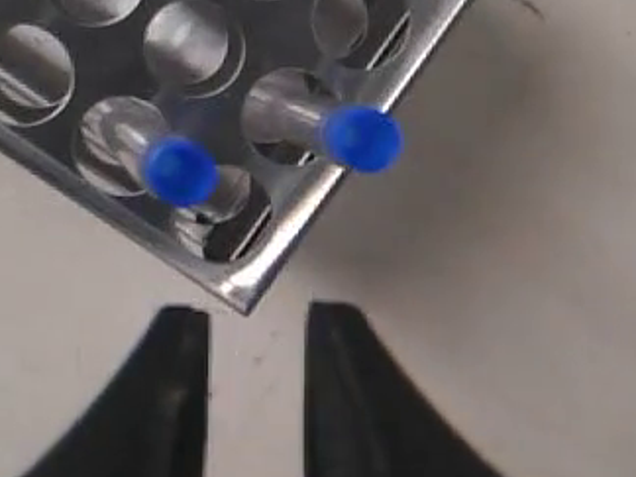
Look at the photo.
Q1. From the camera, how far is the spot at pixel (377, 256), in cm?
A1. 31.0 cm or so.

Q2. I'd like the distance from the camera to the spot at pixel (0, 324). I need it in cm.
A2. About 29.1 cm from the camera.

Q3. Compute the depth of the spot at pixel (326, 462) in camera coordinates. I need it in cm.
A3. About 10.3 cm from the camera.

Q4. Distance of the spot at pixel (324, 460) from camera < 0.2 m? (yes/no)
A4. Yes

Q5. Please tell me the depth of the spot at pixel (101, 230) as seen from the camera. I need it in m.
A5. I'd say 0.291 m.

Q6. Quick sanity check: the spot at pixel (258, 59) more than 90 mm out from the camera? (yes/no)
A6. Yes

